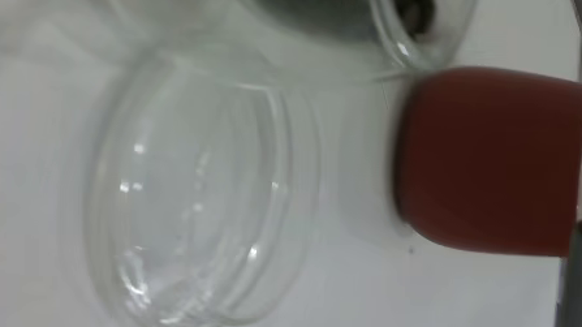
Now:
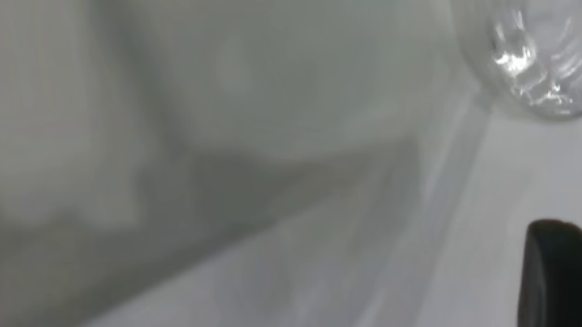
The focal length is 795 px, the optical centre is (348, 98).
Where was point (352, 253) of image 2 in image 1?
out of view
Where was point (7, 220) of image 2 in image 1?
out of view
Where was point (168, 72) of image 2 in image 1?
out of view
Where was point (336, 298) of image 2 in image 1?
out of view
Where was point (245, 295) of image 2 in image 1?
out of view
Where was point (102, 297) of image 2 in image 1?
out of view
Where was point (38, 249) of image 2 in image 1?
out of view
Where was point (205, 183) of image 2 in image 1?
out of view
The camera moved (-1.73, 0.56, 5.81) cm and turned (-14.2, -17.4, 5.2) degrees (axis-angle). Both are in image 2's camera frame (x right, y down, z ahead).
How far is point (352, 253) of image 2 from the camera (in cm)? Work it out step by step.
In image 1: out of view, so can't triangulate
Depth by eye ≈ 15.6 cm
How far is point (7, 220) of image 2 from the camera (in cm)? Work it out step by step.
In image 1: out of view, so can't triangulate
Depth by eye ≈ 10.1 cm
